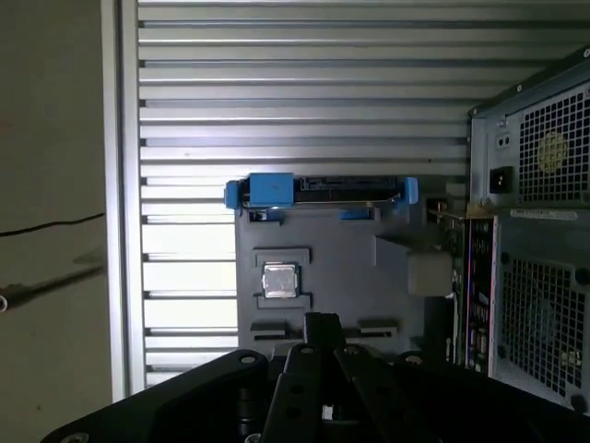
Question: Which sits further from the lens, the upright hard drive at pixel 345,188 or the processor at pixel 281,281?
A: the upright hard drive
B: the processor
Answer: B

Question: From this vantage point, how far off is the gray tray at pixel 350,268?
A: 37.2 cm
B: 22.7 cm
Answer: A

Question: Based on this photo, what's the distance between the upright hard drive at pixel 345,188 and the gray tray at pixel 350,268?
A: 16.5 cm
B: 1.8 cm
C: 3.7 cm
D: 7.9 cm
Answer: A

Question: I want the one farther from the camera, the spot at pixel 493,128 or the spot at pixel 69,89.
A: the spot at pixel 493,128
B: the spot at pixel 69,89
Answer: B

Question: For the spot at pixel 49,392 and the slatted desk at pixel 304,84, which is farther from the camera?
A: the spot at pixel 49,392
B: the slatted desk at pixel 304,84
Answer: A

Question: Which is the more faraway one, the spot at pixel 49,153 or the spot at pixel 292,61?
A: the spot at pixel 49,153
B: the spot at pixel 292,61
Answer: A

